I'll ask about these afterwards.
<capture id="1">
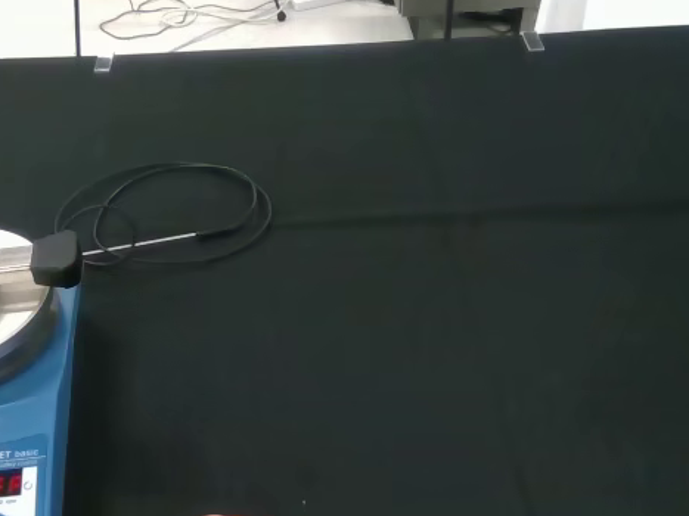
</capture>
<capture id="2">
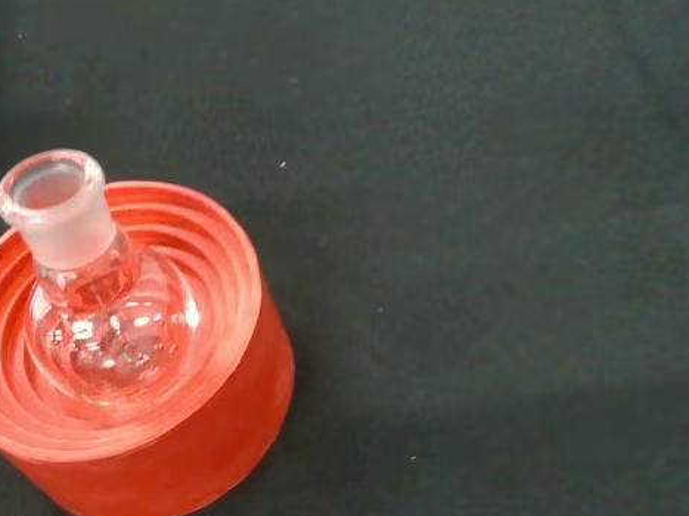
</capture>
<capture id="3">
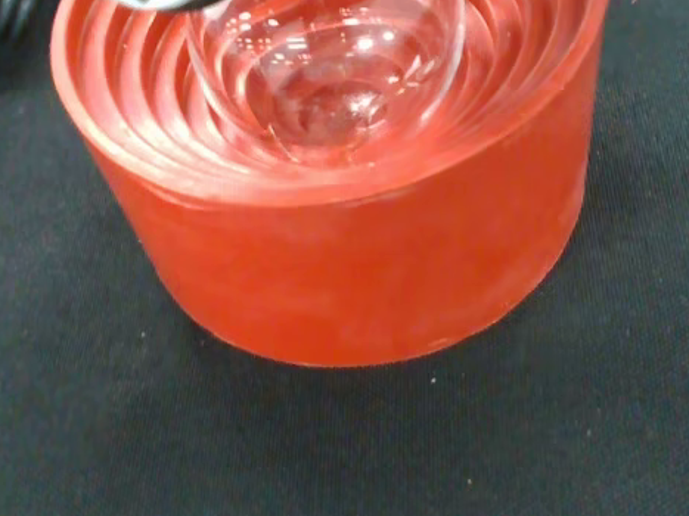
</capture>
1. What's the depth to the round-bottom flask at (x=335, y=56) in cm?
Around 15.5 centimetres.
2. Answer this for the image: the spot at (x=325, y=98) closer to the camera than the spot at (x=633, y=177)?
Yes.
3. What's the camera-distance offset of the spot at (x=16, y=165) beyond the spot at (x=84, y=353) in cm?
Around 3.2 centimetres.
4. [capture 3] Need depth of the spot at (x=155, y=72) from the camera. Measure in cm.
Around 16.5 centimetres.
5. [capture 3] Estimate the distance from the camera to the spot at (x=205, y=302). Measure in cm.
Around 16.1 centimetres.
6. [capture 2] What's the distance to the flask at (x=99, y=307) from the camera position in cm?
Around 24.5 centimetres.
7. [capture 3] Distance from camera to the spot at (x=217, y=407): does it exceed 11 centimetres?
Yes.
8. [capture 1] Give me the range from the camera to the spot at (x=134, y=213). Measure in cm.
Around 80.2 centimetres.
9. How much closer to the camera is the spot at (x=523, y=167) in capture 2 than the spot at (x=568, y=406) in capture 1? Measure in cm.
31.4 centimetres.
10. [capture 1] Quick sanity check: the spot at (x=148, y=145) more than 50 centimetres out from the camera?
Yes.
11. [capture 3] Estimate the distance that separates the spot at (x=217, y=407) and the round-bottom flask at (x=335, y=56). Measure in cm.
Around 6.7 centimetres.
